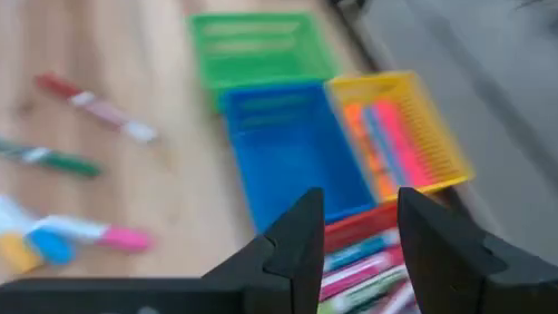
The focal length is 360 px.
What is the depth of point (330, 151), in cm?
39.0
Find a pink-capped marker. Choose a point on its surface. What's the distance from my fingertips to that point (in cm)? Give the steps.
Where the fingertips would meet: pixel (362, 199), depth ≈ 10.9 cm
Pink-capped marker: pixel (126, 239), depth ≈ 29.8 cm
Forward = object depth − fingertip depth = 29.8 − 10.9 = 18.9 cm
Right of the fingertips ≈ -17.7 cm
Down from the fingertips ≈ 6.6 cm
Distance = √(forward² + right² + down²) = √(18.9² + (-17.7)² + 6.6²) = 26.7 cm
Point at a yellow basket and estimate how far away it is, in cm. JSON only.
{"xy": [395, 87], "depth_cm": 44.7}
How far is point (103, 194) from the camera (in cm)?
32.4
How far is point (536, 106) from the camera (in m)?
2.06
